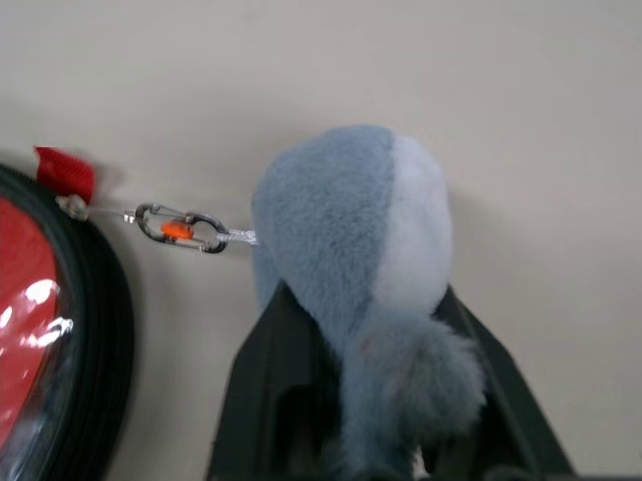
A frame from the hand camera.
In this image, which is closer: the point at 39,437 or the point at 63,218? Answer in a sentence.

From the camera's viewpoint, the closer of the point at 39,437 and the point at 63,218 is the point at 39,437.

Can you tell how far the point at 347,429 is from the camera, in inches? Answer in a sentence.

Along the camera's viewing axis, the point at 347,429 is 2.4 in out.

How far into the scene is the point at 373,340, counting from the camera, in inches? Answer in a sentence.

The estimated depth of the point at 373,340 from the camera is 2.4 in.

How far is the point at 372,315 from where the picture was taken, in inches? Answer in a sentence.

The estimated depth of the point at 372,315 from the camera is 2.6 in.

How much distance separates the camera from the point at 150,273, in inches? Answer in a sentence.

Relative to the camera, the point at 150,273 sits at a depth of 5.4 in.

is the camera less than 2 in away from the point at 378,155
True or false?

false

